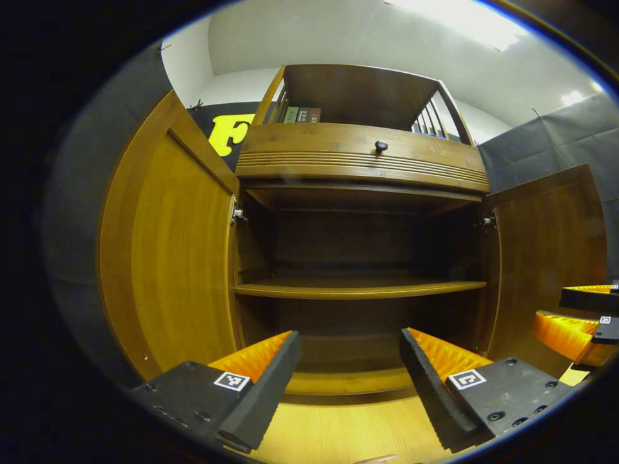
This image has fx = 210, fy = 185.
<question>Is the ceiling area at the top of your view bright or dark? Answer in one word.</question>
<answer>Bright</answer>
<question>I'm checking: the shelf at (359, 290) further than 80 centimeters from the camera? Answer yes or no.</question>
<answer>No.</answer>
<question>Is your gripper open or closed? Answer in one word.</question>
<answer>Open</answer>
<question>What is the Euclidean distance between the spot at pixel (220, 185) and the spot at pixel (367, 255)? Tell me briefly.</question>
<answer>Estimated: 55.3 centimeters.</answer>
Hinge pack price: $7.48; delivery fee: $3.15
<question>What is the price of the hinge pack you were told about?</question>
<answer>The hinge pack costs $7.48.</answer>
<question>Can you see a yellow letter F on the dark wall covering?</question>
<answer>Yes, there is a yellow letter F on the dark covering at the left.</answer>
